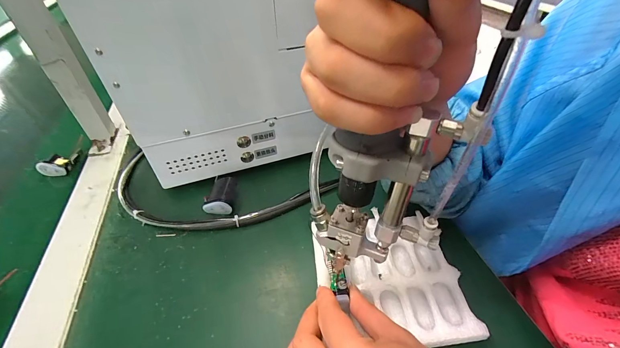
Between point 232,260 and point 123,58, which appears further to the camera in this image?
point 232,260

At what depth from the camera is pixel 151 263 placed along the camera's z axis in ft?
0.98

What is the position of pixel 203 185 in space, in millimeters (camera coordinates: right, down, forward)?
(-145, 16, 384)

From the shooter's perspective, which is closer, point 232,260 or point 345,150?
point 345,150

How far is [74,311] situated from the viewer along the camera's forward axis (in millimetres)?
263

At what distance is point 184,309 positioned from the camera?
10.39 inches

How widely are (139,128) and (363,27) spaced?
0.28m

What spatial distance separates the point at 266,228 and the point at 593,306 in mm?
296

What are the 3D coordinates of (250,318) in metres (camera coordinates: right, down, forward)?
(-0.054, 0.132, 0.256)

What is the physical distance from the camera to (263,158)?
0.39 metres

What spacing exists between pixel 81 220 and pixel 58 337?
14.2cm

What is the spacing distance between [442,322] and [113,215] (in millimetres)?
378

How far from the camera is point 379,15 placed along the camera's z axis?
0.10 meters

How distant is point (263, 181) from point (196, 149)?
93 millimetres

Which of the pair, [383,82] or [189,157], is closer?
[383,82]

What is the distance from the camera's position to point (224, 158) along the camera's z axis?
362 mm

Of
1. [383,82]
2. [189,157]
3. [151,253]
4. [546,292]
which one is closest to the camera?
[383,82]

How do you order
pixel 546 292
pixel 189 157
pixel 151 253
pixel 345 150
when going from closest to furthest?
pixel 345 150 < pixel 546 292 < pixel 151 253 < pixel 189 157

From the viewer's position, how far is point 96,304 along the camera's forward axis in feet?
0.88

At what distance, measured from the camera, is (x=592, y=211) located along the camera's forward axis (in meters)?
0.18

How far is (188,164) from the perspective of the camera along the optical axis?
1.151 ft

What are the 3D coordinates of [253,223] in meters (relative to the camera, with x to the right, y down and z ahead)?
(-0.066, 0.059, 0.334)

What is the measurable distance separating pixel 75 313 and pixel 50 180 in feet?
0.87
